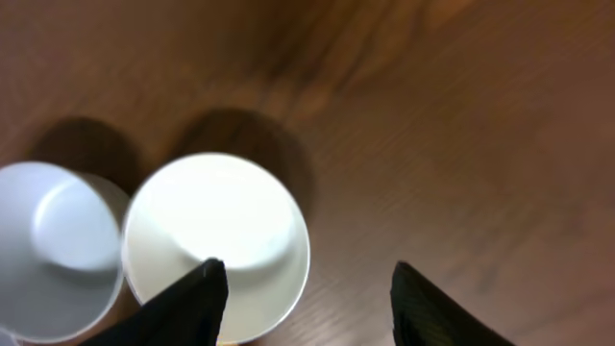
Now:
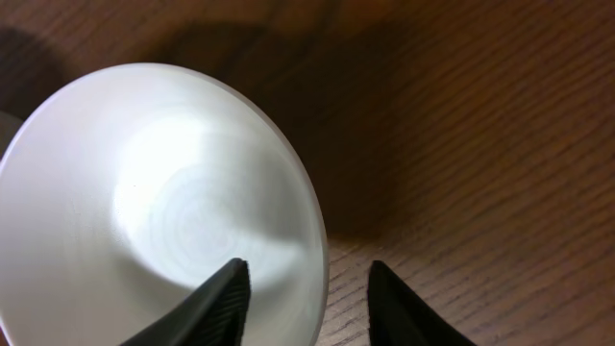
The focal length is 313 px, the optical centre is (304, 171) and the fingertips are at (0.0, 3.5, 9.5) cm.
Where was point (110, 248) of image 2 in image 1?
[174, 250]
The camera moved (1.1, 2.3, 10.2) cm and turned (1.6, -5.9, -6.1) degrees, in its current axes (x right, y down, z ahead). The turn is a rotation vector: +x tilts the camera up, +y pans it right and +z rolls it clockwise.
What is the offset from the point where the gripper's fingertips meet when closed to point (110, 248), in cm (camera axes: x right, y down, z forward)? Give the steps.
Same point in image 1: (174, 250)
Lens distortion: small
Corrected for the turn = (174, 250) rotated by (-1.6, 5.9, 6.1) degrees = (202, 244)
Parallax in x = 202 - 110 = 92 px
Pixels from centre = 202 - 304 = -102 px
Depth = (focal length × move right - pixels from centre × move ahead) / parallax = (313 × 1.1 - (-102) × 10.2) / 92 = (344.3 - (-1040.4)) / 92 = 1384.7 / 92 = 15.1 cm
Right of the camera = (x - centre x) × depth / focal length = (110 - 304) × 15.1 / 313 = -9.4 cm
Down from the camera = (y - centre y) × depth / focal length = (248 - 171) × 15.1 / 313 = 3.7 cm
Offset = (right, down, depth) - fingertips = (-9.4, 3.7, 15.1) - (0.0, 3.5, 9.5) = (-9.4, 0.2, 5.6) cm
Would the fingertips close on that exact spot? no
